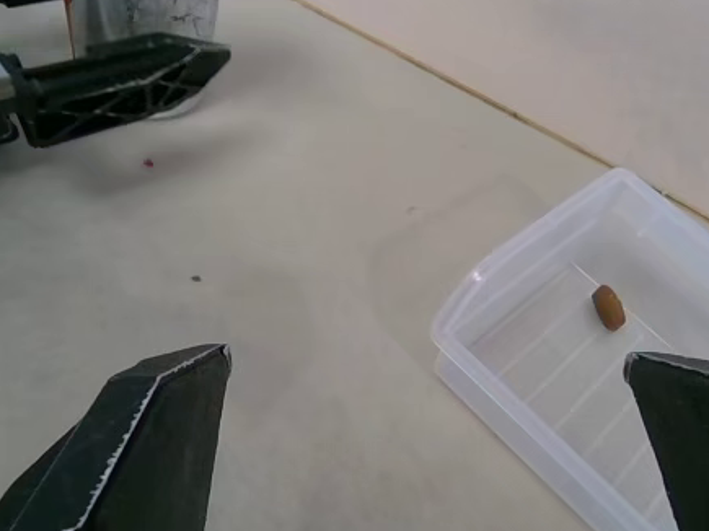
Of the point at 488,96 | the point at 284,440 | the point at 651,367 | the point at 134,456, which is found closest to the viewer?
the point at 134,456

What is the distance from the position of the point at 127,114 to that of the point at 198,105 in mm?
51

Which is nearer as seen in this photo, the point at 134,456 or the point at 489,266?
the point at 134,456

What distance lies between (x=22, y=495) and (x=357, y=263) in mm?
183

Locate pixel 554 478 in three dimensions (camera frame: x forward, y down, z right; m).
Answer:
(0.194, 0.067, 0.063)

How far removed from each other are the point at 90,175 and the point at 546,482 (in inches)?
7.49

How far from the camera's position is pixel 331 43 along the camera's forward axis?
1.104ft

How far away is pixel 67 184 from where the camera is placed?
0.232m

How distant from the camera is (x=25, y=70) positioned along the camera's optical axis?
0.203m

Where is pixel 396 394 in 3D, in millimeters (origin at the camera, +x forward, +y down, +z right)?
(206, 42, 14)

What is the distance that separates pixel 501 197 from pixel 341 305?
4.01 inches

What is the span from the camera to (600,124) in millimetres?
343

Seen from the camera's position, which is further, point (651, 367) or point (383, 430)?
point (383, 430)

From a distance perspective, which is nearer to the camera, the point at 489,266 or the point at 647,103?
the point at 489,266

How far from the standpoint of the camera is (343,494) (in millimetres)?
180

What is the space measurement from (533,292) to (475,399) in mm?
61

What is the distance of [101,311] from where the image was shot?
0.659 feet

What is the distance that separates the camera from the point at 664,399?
9.1 cm

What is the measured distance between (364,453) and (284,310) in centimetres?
5.6

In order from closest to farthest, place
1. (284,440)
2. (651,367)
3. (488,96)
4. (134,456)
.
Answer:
(134,456), (651,367), (284,440), (488,96)

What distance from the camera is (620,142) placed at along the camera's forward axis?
1.097ft

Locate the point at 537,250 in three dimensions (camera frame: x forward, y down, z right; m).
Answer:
(0.224, -0.005, 0.064)

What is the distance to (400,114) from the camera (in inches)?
12.13
